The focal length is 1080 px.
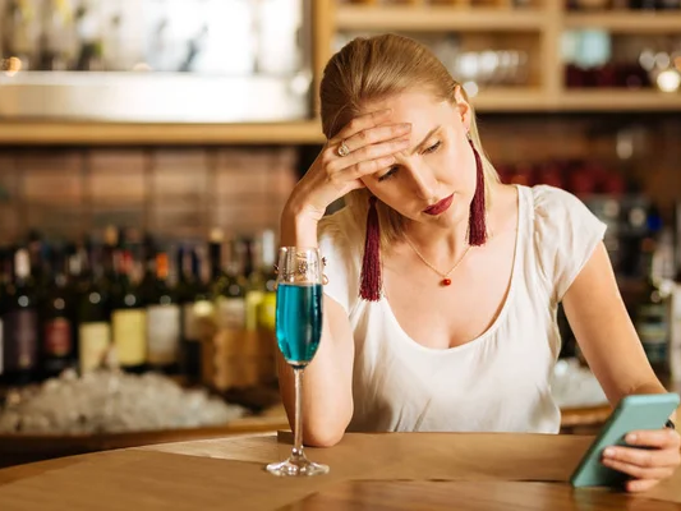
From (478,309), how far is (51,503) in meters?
0.84

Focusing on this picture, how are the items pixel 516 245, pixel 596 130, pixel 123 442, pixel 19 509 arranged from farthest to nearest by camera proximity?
1. pixel 596 130
2. pixel 123 442
3. pixel 516 245
4. pixel 19 509

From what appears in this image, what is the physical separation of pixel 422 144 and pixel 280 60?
1.85 m

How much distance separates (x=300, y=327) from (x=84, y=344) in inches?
67.2

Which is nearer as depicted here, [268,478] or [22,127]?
[268,478]

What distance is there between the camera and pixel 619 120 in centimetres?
427

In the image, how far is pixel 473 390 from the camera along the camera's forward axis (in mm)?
1727

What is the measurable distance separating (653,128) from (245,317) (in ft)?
7.41

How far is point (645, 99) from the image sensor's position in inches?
153

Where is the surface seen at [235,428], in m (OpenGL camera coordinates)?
(-0.24, -0.39, -2.43)

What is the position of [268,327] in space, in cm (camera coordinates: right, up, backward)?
(-19, -19, -285)

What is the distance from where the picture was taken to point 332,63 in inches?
67.3

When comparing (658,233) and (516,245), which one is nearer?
(516,245)

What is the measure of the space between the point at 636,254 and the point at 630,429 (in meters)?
2.91

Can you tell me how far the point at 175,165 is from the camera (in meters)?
3.79

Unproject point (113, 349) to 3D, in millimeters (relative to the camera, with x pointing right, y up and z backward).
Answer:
(-603, -249, -2870)

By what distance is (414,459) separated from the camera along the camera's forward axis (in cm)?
135

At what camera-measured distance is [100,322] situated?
3.01 m

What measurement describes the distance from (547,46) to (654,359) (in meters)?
1.47

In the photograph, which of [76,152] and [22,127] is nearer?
[22,127]

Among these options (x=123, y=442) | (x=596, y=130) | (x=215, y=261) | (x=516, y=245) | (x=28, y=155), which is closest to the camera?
(x=516, y=245)

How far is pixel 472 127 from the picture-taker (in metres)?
1.80

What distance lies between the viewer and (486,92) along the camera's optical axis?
3.76 metres
